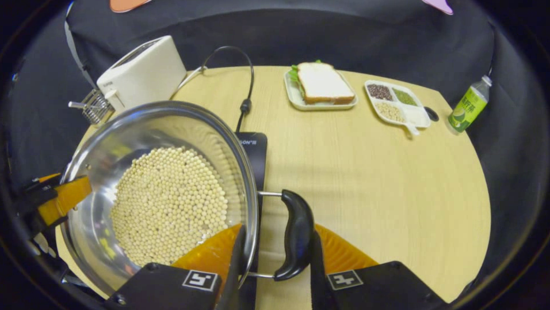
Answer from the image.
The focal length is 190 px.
Compute the depth of the spot at pixel 342,195 in camera coordinates.
Options: 1.332 m | 0.260 m | 0.773 m | 0.449 m

0.260 m

From this vantage point, how far off is the spot at pixel 374,231?
Options: 0.423 m | 0.803 m | 0.223 m | 1.524 m

0.223 m

Based on this photo, what's the distance between the spot at pixel 199,122 and the spot at pixel 342,195?
Options: 0.922 m | 0.225 m | 0.111 m | 0.455 m

0.225 m

is the spot at pixel 340,61 more distant from the lens than the spot at pixel 168,40
Options: No | Yes

Yes

The spot at pixel 352,55 vs the spot at pixel 199,122, which is nearer the lens?
Options: the spot at pixel 352,55 | the spot at pixel 199,122

the spot at pixel 199,122

What's the length of the vector from the spot at pixel 374,231 to the spot at pixel 250,108?
Options: 0.110 m | 0.160 m | 0.339 m | 0.233 m

0.339 m

